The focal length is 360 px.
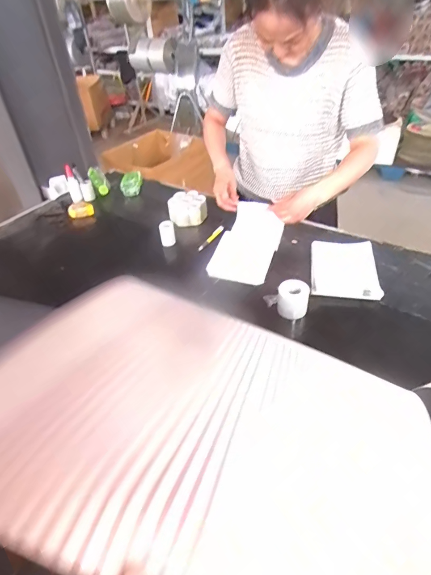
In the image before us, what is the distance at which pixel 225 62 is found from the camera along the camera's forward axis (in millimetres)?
1046

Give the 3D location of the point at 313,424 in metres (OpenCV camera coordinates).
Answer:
(0.108, 0.150, 0.392)

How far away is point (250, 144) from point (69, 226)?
0.650 m

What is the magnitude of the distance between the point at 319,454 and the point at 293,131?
3.097 feet

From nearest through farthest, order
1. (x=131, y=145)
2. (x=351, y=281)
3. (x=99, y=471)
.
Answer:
(x=99, y=471), (x=351, y=281), (x=131, y=145)

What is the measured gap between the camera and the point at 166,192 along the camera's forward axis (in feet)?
4.169

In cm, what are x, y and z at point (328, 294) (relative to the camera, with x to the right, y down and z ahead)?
(27.2, 1.8, 85.8)

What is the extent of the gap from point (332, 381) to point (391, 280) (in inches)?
22.15

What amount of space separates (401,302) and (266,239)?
39.4 centimetres

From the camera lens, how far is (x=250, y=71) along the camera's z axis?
1013 millimetres

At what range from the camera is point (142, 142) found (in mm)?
2463

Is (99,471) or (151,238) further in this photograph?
(151,238)

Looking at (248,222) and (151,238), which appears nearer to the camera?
(248,222)

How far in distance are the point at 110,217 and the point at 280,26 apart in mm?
744

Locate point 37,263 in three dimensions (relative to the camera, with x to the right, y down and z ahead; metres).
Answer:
(-0.554, -0.076, 1.115)

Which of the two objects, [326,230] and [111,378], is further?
[326,230]

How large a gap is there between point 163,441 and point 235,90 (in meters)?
1.038

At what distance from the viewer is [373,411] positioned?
44.5 cm

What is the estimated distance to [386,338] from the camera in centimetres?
78.7

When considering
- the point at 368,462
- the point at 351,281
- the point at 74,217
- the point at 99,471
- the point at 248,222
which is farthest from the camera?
the point at 74,217

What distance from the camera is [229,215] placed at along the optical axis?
112.4 centimetres

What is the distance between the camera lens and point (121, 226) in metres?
1.197

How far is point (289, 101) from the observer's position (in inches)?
39.53
